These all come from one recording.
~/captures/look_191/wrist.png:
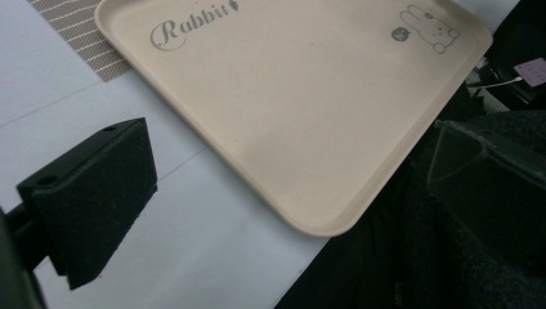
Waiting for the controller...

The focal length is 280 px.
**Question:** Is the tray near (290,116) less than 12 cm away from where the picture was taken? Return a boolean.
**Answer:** false

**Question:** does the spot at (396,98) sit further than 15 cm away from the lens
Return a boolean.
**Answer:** true

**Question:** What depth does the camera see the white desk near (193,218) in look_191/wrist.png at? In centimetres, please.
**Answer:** 17.8 cm

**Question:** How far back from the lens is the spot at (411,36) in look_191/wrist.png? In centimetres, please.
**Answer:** 32.4 cm

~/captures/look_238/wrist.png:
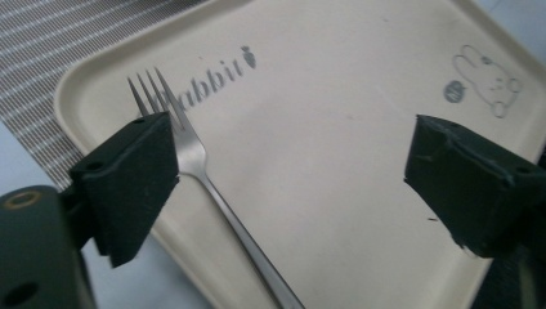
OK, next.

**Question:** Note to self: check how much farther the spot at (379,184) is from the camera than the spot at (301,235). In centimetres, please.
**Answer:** 2.8 cm

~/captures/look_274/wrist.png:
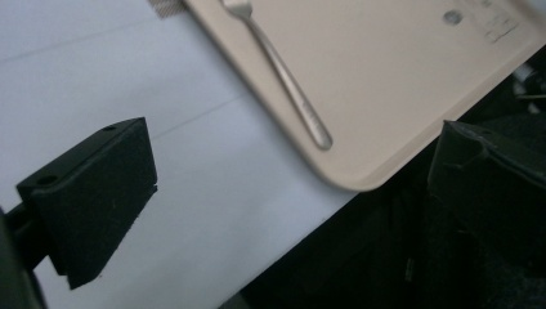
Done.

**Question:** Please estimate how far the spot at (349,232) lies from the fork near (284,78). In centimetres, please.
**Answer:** 14.9 cm

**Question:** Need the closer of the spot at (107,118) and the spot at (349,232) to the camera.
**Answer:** the spot at (107,118)

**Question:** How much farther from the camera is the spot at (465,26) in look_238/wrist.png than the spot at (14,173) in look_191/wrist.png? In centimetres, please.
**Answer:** 13.5 cm

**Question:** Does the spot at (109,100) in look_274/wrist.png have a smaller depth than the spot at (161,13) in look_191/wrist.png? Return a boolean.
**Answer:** true

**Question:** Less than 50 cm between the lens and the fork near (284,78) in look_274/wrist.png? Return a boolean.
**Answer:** true

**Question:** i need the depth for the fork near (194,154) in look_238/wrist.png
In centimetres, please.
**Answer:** 17.2 cm

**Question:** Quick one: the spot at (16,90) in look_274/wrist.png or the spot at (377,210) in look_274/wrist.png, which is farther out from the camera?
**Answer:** the spot at (377,210) in look_274/wrist.png

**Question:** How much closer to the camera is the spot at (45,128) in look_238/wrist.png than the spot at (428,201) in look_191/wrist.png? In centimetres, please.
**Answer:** 9.3 cm

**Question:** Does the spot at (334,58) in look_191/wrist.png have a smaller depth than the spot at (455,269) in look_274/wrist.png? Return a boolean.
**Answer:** false

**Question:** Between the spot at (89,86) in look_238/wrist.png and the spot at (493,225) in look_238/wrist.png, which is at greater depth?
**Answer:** the spot at (89,86) in look_238/wrist.png

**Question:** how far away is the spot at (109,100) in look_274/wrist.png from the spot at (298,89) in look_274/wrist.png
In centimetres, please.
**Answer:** 13.3 cm

